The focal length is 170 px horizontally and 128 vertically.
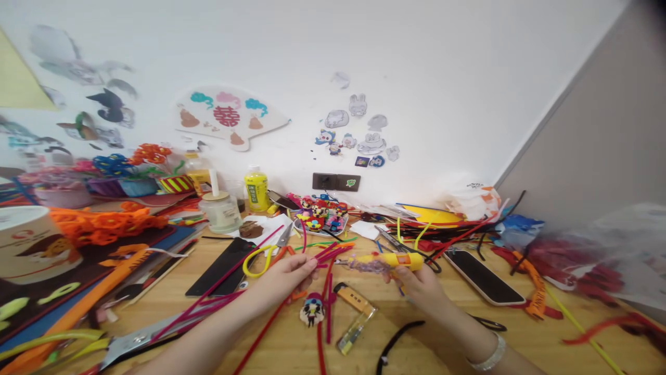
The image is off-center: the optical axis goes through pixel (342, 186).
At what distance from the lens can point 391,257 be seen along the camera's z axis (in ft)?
0.774

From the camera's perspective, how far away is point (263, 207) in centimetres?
55.9

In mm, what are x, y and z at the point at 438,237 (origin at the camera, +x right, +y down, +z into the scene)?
(279, 198, 482)

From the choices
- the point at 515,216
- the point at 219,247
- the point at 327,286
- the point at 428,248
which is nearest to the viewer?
the point at 327,286

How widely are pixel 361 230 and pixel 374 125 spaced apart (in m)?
0.420

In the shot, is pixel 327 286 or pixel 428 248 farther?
pixel 428 248

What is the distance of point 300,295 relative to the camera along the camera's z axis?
0.968ft

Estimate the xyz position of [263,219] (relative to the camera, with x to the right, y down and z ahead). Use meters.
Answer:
(-0.237, 0.129, 0.493)

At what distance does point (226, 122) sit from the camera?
1.577ft

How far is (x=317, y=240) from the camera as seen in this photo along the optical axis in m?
0.444

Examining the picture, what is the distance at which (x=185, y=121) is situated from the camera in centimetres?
47.6

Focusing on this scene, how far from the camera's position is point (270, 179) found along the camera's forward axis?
597 millimetres

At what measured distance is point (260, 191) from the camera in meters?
0.522

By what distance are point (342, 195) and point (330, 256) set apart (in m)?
0.307

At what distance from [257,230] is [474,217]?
0.672 m

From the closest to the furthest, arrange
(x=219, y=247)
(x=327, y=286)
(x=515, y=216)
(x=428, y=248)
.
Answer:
(x=327, y=286), (x=219, y=247), (x=428, y=248), (x=515, y=216)

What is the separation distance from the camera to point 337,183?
23.63 inches

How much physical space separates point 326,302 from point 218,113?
65.3cm

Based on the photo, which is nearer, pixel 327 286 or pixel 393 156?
pixel 327 286

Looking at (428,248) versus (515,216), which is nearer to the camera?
(428,248)

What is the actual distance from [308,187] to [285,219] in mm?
179

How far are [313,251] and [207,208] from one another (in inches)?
11.57

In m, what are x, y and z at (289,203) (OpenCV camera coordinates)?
(-0.176, 0.072, 0.547)
